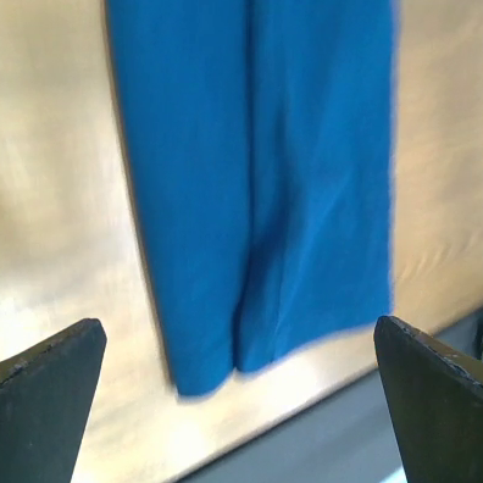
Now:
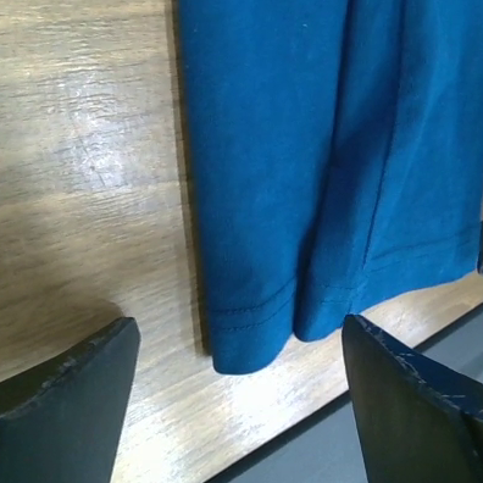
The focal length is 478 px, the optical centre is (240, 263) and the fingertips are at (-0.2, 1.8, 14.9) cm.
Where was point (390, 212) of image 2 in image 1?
[295, 290]
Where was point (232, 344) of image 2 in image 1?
[188, 374]
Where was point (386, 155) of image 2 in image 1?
[282, 255]
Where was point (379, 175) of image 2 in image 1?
[279, 268]
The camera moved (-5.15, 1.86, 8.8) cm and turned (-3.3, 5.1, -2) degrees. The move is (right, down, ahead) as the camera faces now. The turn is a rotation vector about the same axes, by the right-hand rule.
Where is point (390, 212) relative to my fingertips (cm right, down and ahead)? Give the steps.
In image 1: (295, 290)
Lens distortion: small
Corrected for the turn = (295, 290) rotated by (3.3, -5.1, 2) degrees = (252, 263)
Parallax in x = 252 − 390 = -138 px
Pixels from centre = 252 − 240 = 12 px
Depth = (focal length × move right − pixels from centre × move ahead) / parallax = (478 × (-5.15) − 12 × 8.8) / (-138) = (-2461.7 − 105.6) / (-138) = -2567.3 / (-138) = 18.6 cm
Right of the camera = (x − centre x) × depth / focal length = (390 − 240) × 18.6 / 478 = 5.8 cm
Down from the camera = (y − centre y) × depth / focal length = (212 − 263) × 18.6 / 478 = -2.0 cm
Offset = (right, down, depth) − fingertips = (5.8, -2.0, 18.6) − (-0.2, 1.8, 14.9) = (6.0, -3.8, 3.7) cm
If I closed now, would that point be between the fingertips? no
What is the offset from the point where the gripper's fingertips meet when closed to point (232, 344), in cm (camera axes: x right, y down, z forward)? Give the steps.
In image 1: (188, 374)
Lens distortion: small
Corrected for the turn = (188, 374) rotated by (3.3, -5.1, 2) degrees = (142, 344)
Parallax in x = 142 − 232 = -90 px
Pixels from centre = 142 − 240 = -98 px
Depth = (focal length × move right − pixels from centre × move ahead) / parallax = (478 × (-5.15) − (-98) × 8.8) / (-90) = (-2461.7 − (-862.4)) / (-90) = -1599.3 / (-90) = 17.8 cm
Right of the camera = (x − centre x) × depth / focal length = (232 − 240) × 17.8 / 478 = -0.3 cm
Down from the camera = (y − centre y) × depth / focal length = (344 − 263) × 17.8 / 478 = 3.0 cm
Offset = (right, down, depth) − fingertips = (-0.3, 3.0, 17.8) − (-0.2, 1.8, 14.9) = (-0.1, 1.2, 2.9) cm
If I closed now, would that point be between the fingertips? no
